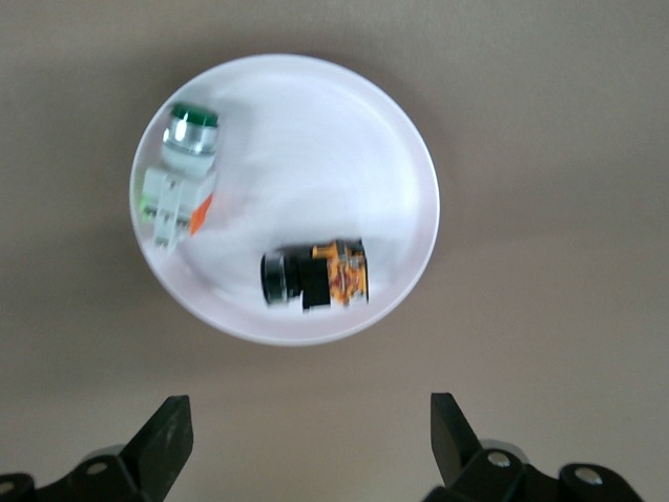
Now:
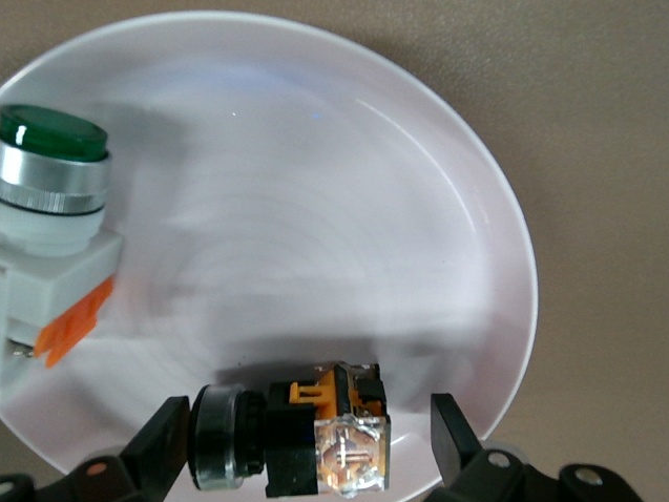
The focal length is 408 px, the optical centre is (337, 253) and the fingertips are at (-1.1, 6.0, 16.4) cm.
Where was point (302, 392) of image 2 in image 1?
[319, 249]
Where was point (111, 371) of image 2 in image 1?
[209, 251]
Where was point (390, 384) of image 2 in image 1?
[367, 251]
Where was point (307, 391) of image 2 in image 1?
[322, 249]
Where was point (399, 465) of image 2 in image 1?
[375, 298]
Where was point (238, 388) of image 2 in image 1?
[284, 252]
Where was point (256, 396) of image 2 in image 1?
[293, 258]
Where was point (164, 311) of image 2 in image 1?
[240, 212]
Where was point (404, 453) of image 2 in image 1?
[377, 294]
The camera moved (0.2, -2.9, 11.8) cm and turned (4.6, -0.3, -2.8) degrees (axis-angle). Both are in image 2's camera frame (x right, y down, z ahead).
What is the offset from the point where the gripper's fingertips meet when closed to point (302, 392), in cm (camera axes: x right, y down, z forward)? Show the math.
Match in image 1: (319, 249)
Lens distortion: small
Corrected for the turn = (319, 249) rotated by (-4.6, 0.3, 2.8) degrees = (321, 281)
Parallax in y = 281 − 392 = -111 px
Pixels from centre = 281 − 253 = 28 px
Depth = (focal length × move down − pixels from centre × move ahead) / parallax = (408 × (-2.9) − 28 × 11.8) / (-111) = (-1183.2 − 330.4) / (-111) = -1513.6 / (-111) = 13.6 cm
Right of the camera = (x − centre x) × depth / focal length = (302 − 337) × 13.6 / 408 = -1.2 cm
Down from the camera = (y − centre y) × depth / focal length = (392 − 253) × 13.6 / 408 = 4.6 cm
From the fingertips = (right, down, depth) − fingertips = (-1.2, 4.6, 13.6) − (-1.1, 6.0, 16.4) = (-0.1, -1.4, -2.8) cm
Is that point where the fingertips would close? maybe
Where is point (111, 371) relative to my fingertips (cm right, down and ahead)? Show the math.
Match in image 1: (209, 251)
Lens distortion: small
Corrected for the turn = (209, 251) rotated by (-4.6, 0.3, 2.8) degrees = (211, 278)
Parallax in x = 211 − 111 = 100 px
Pixels from centre = 211 − 337 = -126 px
Depth = (focal length × move right − pixels from centre × move ahead) / parallax = (408 × 0.2 − (-126) × 11.8) / 100 = (81.6 − (-1486.8)) / 100 = 1568.4 / 100 = 15.7 cm
Right of the camera = (x − centre x) × depth / focal length = (111 − 337) × 15.7 / 408 = -8.7 cm
Down from the camera = (y − centre y) × depth / focal length = (371 − 253) × 15.7 / 408 = 4.5 cm
From the fingertips = (right, down, depth) − fingertips = (-8.7, 4.5, 15.7) − (-1.1, 6.0, 16.4) = (-7.6, -1.5, -0.7) cm
Is that point where the fingertips would close? no
